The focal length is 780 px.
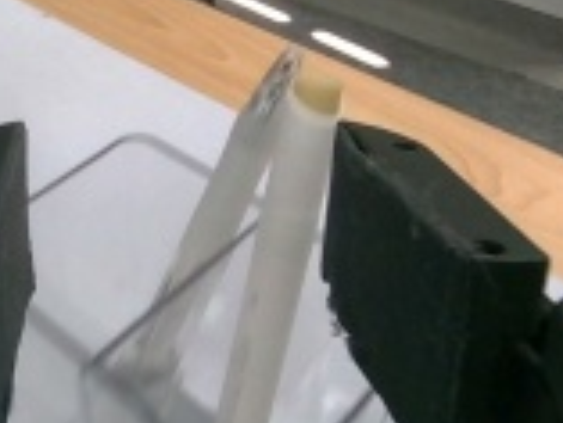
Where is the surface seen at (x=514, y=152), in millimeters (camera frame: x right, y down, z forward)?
(110, -30, 413)

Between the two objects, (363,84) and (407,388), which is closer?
(407,388)

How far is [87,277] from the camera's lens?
207 mm

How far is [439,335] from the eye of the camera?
8.2cm

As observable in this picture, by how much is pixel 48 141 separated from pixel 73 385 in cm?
21.6

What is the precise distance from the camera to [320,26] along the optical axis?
5.547 ft

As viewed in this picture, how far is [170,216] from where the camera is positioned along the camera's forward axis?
213 millimetres

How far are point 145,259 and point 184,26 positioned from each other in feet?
0.95

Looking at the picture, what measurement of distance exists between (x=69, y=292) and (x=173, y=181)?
4.0cm

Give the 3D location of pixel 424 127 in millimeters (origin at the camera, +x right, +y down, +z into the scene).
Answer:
(71, -44, 422)

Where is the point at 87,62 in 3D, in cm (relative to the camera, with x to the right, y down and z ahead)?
(-10.4, -8.0, 40.7)

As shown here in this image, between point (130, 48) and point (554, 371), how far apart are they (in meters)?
0.41

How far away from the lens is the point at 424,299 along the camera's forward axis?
8.4 cm

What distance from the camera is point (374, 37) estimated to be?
1672 mm

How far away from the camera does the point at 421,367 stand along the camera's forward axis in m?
0.09

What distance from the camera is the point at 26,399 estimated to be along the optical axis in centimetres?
19.5

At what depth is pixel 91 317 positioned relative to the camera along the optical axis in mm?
212

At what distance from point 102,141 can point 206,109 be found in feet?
0.19

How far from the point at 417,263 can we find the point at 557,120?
1.50m
